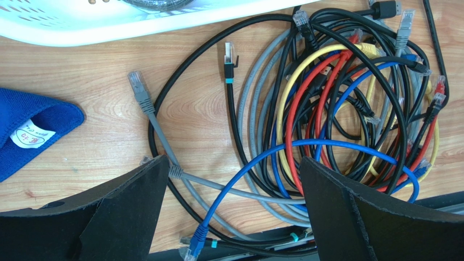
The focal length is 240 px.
Which way, and how far, should the hand shift sideways to be centered on the white basket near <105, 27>?
Answer: That's 8.8 cm to the left.
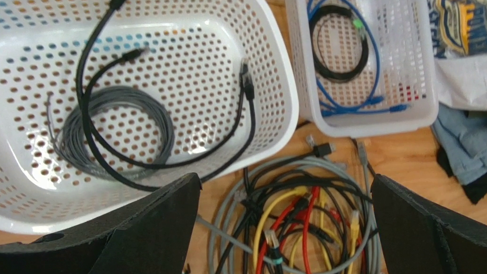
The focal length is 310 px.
Which way, and how far, should the hand shift sideways to be centered on the white perforated plastic basket near <195, 14>?
Answer: That's 13.2 cm to the left.
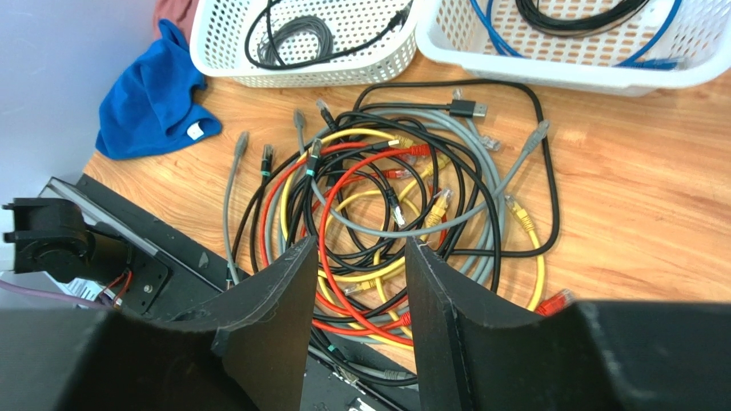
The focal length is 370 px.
Which way, and how far, should the hand shift sideways to be centered on the white perforated plastic basket near <699, 39>?
Answer: That's 29.3 cm to the right.
